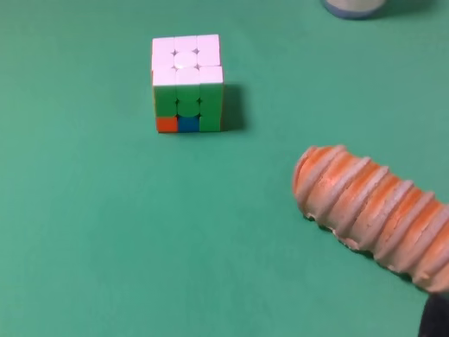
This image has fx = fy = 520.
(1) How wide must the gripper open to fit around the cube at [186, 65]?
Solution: roughly 0.054 m
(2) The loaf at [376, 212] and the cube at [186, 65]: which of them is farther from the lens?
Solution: the cube
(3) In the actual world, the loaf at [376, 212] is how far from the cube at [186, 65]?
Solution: roughly 0.181 m
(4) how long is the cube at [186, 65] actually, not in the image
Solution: roughly 0.077 m
